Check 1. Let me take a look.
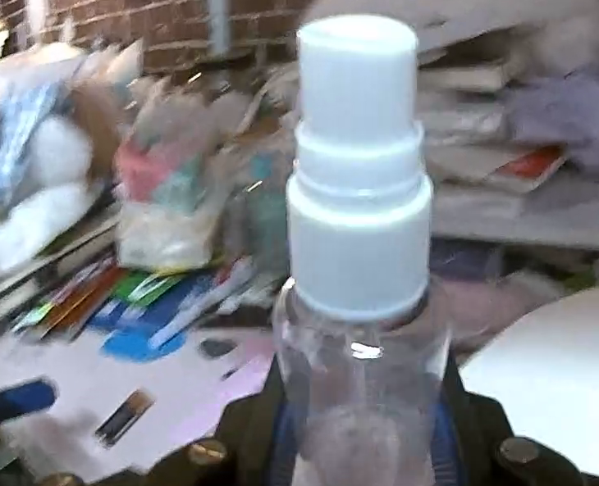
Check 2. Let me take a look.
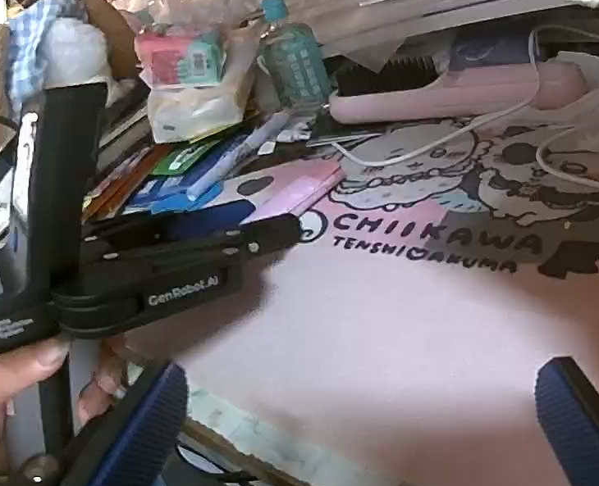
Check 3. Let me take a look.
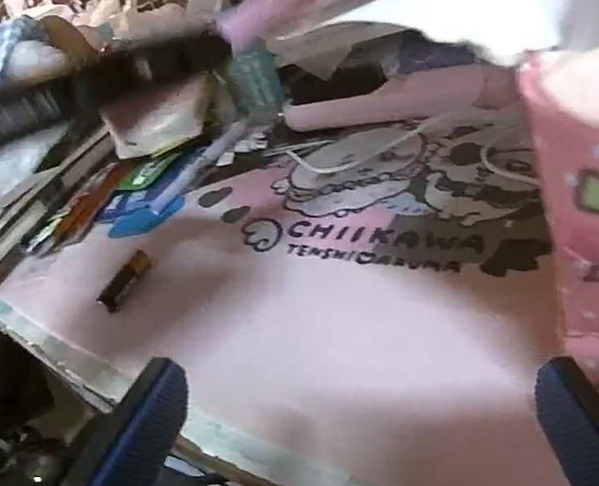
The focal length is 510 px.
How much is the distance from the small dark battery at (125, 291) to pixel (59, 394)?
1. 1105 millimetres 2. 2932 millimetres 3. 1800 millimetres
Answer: 1
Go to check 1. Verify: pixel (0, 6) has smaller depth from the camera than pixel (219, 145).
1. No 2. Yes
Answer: 1
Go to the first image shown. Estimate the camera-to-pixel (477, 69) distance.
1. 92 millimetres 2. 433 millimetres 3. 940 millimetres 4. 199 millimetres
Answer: 2
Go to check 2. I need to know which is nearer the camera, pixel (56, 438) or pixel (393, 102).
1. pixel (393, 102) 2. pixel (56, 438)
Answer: 2
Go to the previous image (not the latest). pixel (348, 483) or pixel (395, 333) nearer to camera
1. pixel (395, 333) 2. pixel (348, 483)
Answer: 2
